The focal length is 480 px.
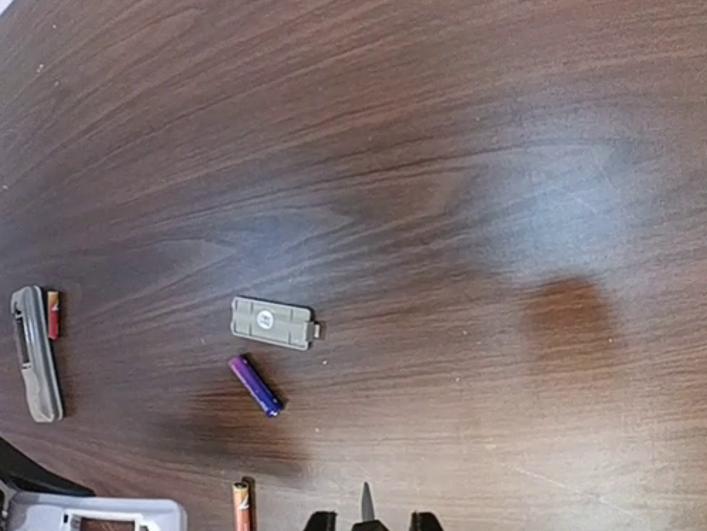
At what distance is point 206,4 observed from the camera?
31.8 centimetres

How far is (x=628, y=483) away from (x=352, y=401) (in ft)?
0.52

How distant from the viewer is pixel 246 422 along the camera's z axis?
0.969 ft

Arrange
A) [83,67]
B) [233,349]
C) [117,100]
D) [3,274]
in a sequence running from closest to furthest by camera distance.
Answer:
[233,349] → [117,100] → [83,67] → [3,274]

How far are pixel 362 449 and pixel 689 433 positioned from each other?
178 millimetres

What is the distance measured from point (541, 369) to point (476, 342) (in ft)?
0.12

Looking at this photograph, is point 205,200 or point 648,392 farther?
point 205,200

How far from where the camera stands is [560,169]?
21.7cm

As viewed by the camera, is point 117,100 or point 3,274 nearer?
point 117,100

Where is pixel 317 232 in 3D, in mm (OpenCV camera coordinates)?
(-21, -19, 273)

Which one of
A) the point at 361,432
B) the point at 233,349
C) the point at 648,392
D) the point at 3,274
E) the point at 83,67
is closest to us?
the point at 648,392

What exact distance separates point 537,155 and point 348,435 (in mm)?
183

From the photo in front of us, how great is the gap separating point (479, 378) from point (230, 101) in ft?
0.76

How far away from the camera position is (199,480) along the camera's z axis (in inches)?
12.42

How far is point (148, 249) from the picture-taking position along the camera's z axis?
0.34 metres

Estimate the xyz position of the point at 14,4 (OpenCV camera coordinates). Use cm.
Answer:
(-47.1, -36.3, 48.6)

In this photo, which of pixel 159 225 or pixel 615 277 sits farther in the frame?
pixel 159 225

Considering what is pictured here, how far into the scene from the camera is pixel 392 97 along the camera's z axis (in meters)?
0.26

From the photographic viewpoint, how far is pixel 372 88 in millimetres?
260

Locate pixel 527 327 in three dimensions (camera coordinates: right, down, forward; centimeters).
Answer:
(8.5, 3.0, 22.4)

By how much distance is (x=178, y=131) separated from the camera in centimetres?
32.3

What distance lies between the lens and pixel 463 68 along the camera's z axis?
238 millimetres

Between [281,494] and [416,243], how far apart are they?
181 mm
